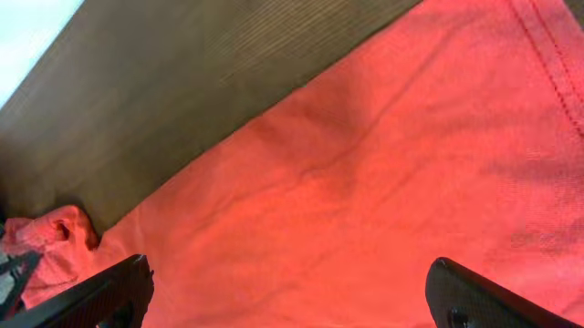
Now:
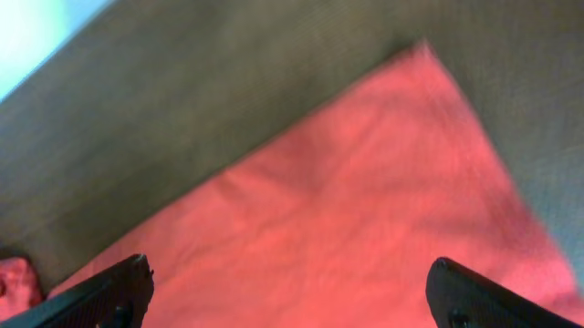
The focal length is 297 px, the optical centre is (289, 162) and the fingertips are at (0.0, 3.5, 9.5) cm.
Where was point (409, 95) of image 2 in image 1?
[484, 8]
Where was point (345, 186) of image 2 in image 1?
[399, 124]
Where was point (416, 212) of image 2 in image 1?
[485, 153]
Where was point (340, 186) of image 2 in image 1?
[393, 124]
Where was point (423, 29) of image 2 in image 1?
out of view
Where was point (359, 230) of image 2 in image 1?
[414, 174]
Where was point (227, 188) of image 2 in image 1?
[267, 131]
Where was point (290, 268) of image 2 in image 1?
[333, 215]
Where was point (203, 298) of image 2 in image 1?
[241, 245]
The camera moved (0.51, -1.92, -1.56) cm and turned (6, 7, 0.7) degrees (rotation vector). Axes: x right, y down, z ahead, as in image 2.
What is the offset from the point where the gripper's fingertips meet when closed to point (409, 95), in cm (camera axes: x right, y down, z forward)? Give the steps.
Match in image 1: (484, 8)
Lens distortion: small
With the camera's turn undone = (484, 8) rotated by (-6, -7, -0.7) degrees = (427, 52)
Parallax in y = 52 - 95 = -43 px
Pixels from centre = 52 - 162 = -110 px
Depth = (focal length × move down - pixels from centre × move ahead) / parallax = (297 × (-1.92) - (-110) × (-1.56)) / (-43) = (-570.24 - 171.6) / (-43) = -741.84 / (-43) = 17.3 cm
Right of the camera = (x - centre x) × depth / focal length = (409 - 289) × 17.3 / 297 = 7.0 cm
Down from the camera = (y - centre y) × depth / focal length = (95 - 162) × 17.3 / 297 = -3.9 cm
From the fingertips = (right, down, depth) - fingertips = (7.0, -3.9, 17.3) - (0.0, 3.5, 9.5) = (7.0, -7.4, 7.8) cm
If I closed now, would that point be between the fingertips? no
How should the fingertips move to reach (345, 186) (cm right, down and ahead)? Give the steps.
Match in image 1: (399, 124)
Lens distortion: small
With the camera's turn undone = (399, 124) rotated by (-6, -7, -0.7) degrees = (358, 155)
Parallax in y = 155 - 186 = -31 px
Pixels from centre = 155 - 162 = -7 px
Depth = (focal length × move down - pixels from centre × move ahead) / parallax = (297 × (-1.92) - (-7) × (-1.56)) / (-31) = (-570.24 - 10.92) / (-31) = -581.16 / (-31) = 18.7 cm
Right of the camera = (x - centre x) × depth / focal length = (345 - 289) × 18.7 / 297 = 3.5 cm
Down from the camera = (y - centre y) × depth / focal length = (186 - 162) × 18.7 / 297 = 1.5 cm
From the fingertips = (right, down, depth) - fingertips = (3.5, 1.5, 18.7) - (0.0, 3.5, 9.5) = (3.5, -2.0, 9.2) cm
If I closed now, would that point be between the fingertips? no
